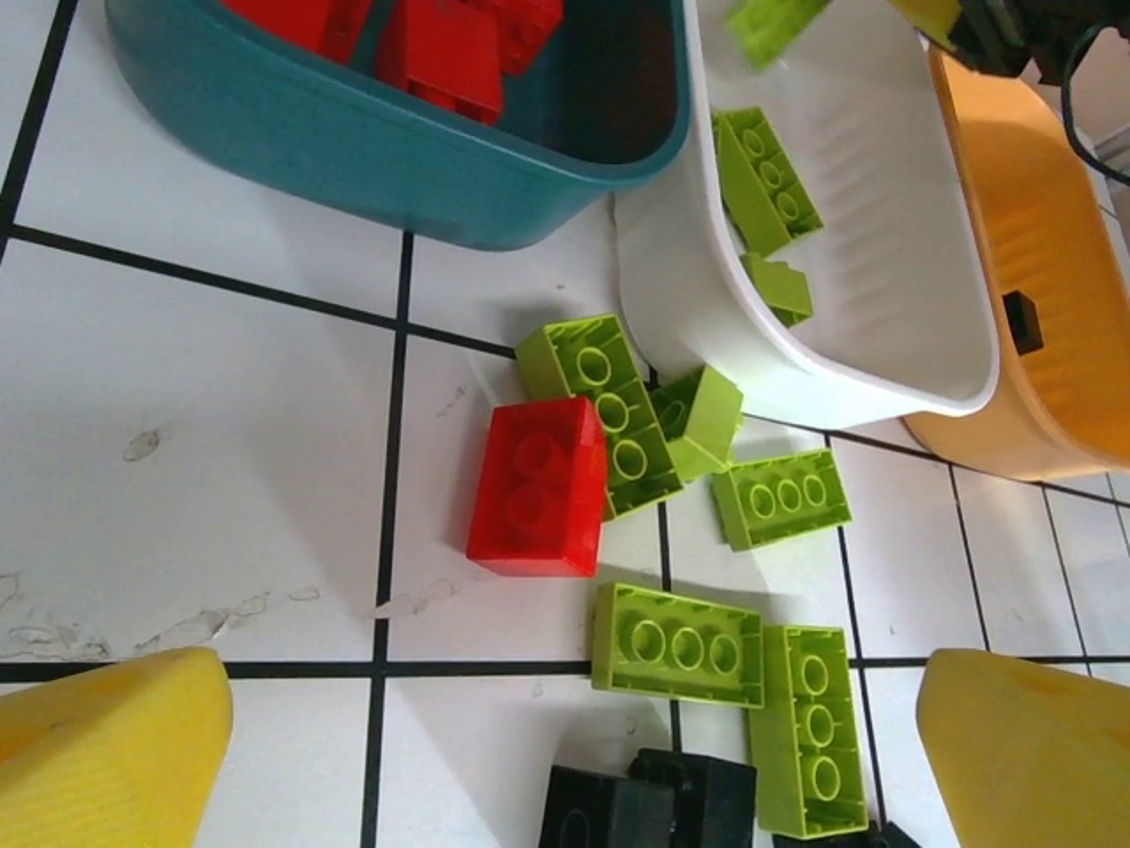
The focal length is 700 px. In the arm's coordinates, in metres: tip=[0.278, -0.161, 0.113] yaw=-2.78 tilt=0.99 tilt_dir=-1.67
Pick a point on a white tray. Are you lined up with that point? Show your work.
White tray: pixel (901, 334)
Spot straight below the gripper: (337, 693)
Offset right in the image ≈ 0.227 m
Offset up in the image ≈ 0.156 m
Image right, in the arm's axes = (cos(yaw), sin(yaw)) = (cos(-2.78), sin(-2.78)) = (-0.935, -0.354)
Image up, in the arm's axes = (-sin(yaw), cos(yaw)) = (0.354, -0.935)
Move = offset right * image right + offset up * image up = 0.227 * (-0.935, -0.354) + 0.156 * (0.354, -0.935) = (-0.157, -0.226) m
Target = tip + move = (0.278, -0.161) + (-0.157, -0.226) = (0.121, -0.387) m
Length of the move = sqrt((-0.157)^2 + (-0.226)^2) = 0.275 m
Lined up (within 0.02 m)? 0.275 >= 0.02, so no
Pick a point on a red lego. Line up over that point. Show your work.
Red lego: pixel (539, 502)
Spot straight below the gripper: (337, 693)
Offset right in the image ≈ 0.041 m
Offset up in the image ≈ 0.050 m
Image right, in the arm's axes = (cos(yaw), sin(yaw)) = (cos(-2.78), sin(-2.78)) = (-0.935, -0.354)
Image up, in the arm's axes = (-sin(yaw), cos(yaw)) = (0.354, -0.935)
Move = offset right * image right + offset up * image up = 0.041 * (-0.935, -0.354) + 0.050 * (0.354, -0.935) = (-0.021, -0.061) m
Target = tip + move = (0.278, -0.161) + (-0.021, -0.061) = (0.257, -0.222) m
Length of the move = sqrt((-0.021)^2 + (-0.061)^2) = 0.065 m
Lined up to begin with (within 0.02 m)? 0.065 >= 0.02, so no
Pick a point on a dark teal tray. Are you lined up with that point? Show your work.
Dark teal tray: pixel (304, 124)
Spot straight below the gripper: (337, 693)
Offset right in the image ≈ -0.038 m
Offset up in the image ≈ 0.127 m
Image right, in the arm's axes = (cos(yaw), sin(yaw)) = (cos(-2.78), sin(-2.78)) = (-0.935, -0.354)
Image up, in the arm's axes = (-sin(yaw), cos(yaw)) = (0.354, -0.935)
Move = offset right * image right + offset up * image up = -0.038 * (-0.935, -0.354) + 0.127 * (0.354, -0.935) = (0.080, -0.105) m
Target = tip + move = (0.278, -0.161) + (0.080, -0.105) = (0.358, -0.266) m
Length of the move = sqrt(0.080^2 + (-0.105)^2) = 0.132 m
Lined up (within 0.02 m)? 0.132 >= 0.02, so no
